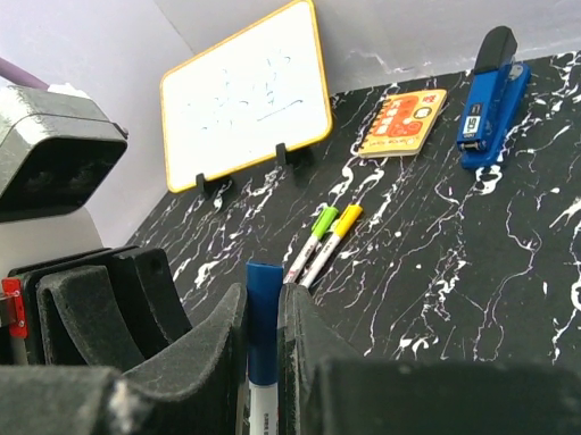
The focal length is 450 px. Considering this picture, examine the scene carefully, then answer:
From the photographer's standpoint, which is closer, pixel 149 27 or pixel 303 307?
pixel 303 307

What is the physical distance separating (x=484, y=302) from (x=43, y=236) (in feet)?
0.969

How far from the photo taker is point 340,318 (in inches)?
15.60

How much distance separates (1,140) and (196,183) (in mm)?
541

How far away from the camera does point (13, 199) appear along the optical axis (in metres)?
0.145

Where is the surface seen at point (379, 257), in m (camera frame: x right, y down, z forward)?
(0.083, 0.038, 0.420)

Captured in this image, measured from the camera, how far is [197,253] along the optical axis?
1.986 feet

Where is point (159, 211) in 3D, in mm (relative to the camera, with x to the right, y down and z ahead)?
(-223, -9, 767)

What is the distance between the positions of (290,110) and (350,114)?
3.40 inches

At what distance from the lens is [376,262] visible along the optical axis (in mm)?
417

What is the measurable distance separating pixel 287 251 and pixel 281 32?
0.329 meters

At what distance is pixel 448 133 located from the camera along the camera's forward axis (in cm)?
48.8

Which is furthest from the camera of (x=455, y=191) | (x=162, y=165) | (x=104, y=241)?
(x=162, y=165)

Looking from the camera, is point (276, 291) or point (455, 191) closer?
point (276, 291)

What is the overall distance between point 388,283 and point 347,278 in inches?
1.74

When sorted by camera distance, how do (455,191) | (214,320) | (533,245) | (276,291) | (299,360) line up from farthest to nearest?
1. (455,191)
2. (533,245)
3. (276,291)
4. (214,320)
5. (299,360)

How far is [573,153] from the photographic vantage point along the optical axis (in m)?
0.379

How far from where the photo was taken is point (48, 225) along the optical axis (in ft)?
0.547

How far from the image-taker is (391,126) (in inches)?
21.11

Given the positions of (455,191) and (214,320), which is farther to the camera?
(455,191)

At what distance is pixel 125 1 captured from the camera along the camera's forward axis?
0.767 m

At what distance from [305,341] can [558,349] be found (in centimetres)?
26.2

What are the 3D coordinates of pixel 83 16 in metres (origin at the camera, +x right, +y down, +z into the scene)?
(-0.329, -0.319, 0.724)
